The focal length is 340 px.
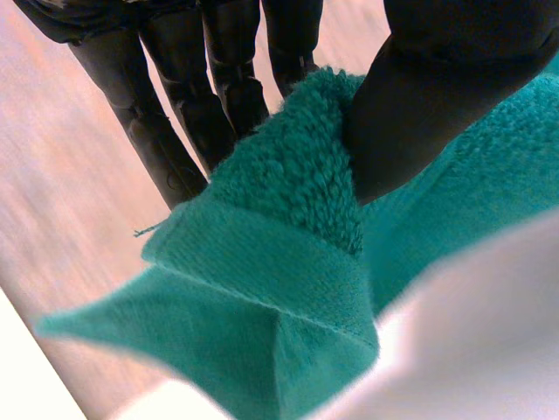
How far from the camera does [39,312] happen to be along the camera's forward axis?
0.55m

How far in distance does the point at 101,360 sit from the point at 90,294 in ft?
0.37

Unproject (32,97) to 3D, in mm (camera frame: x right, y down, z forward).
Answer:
(-398, -185, 546)

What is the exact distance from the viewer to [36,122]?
0.55 meters

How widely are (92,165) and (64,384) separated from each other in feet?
1.17

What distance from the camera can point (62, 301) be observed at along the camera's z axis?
55.2 centimetres

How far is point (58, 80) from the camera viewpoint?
55.3 centimetres

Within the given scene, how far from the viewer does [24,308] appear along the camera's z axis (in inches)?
21.37

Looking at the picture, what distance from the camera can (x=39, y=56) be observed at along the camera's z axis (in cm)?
54.8

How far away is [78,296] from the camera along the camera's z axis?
557 millimetres

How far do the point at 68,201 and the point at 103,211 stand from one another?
5.6 cm

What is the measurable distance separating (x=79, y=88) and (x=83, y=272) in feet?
0.99

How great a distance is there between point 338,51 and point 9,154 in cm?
58.6

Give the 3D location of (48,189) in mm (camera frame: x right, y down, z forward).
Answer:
(-375, -38, 550)

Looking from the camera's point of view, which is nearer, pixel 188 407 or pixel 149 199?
pixel 188 407

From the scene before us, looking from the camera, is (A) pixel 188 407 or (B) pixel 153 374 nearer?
(A) pixel 188 407

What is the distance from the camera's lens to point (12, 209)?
0.54m

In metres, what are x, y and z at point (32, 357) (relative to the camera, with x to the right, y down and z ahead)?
(-0.370, 0.216, 0.507)

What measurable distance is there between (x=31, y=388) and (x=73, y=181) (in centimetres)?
30.7

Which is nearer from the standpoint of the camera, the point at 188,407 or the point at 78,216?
the point at 188,407

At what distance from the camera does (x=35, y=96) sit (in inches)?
21.53
